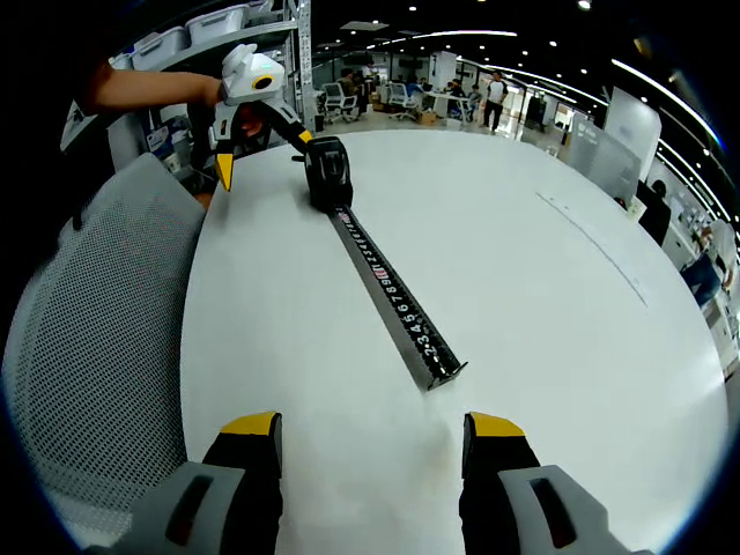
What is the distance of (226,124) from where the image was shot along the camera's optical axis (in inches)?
8.47

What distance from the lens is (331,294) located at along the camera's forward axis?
7.94 inches

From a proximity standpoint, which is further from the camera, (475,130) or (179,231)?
(475,130)

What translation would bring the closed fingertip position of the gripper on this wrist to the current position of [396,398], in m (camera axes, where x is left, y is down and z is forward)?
(-0.011, 0.006, 0.024)

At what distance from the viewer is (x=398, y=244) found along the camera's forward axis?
24.4 centimetres

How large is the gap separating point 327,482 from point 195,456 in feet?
0.315

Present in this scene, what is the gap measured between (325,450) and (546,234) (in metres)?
0.365

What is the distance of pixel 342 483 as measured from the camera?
0.113 meters

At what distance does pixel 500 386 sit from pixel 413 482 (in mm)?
91

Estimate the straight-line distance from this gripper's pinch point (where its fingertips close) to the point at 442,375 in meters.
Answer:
0.044

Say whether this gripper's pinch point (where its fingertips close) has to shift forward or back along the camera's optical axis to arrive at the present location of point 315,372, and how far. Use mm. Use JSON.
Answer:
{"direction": "forward", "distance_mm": 33}

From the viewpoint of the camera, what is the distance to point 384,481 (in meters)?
0.115

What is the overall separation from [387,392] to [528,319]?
0.143 metres

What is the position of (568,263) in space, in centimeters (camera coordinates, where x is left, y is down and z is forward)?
(-25.5, -4.0, 24.4)

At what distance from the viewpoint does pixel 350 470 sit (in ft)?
0.390

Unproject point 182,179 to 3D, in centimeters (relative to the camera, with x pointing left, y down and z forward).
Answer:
(86.3, -51.5, 76.3)

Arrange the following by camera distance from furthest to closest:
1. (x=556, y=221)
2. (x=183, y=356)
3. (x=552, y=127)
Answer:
(x=552, y=127) → (x=556, y=221) → (x=183, y=356)

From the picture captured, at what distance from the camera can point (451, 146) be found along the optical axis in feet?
1.647

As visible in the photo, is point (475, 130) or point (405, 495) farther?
point (475, 130)

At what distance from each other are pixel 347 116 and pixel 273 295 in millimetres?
4466

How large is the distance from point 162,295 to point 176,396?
0.402 feet

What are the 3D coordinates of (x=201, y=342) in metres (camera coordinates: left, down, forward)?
(0.143, 0.041, 0.165)

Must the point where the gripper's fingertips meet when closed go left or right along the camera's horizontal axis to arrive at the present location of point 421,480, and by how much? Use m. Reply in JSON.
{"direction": "right", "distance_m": 0.025}

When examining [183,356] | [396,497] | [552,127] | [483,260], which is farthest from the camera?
[552,127]

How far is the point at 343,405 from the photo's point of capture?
145mm

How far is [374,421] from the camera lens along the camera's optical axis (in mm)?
139

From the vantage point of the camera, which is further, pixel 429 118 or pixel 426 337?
pixel 429 118
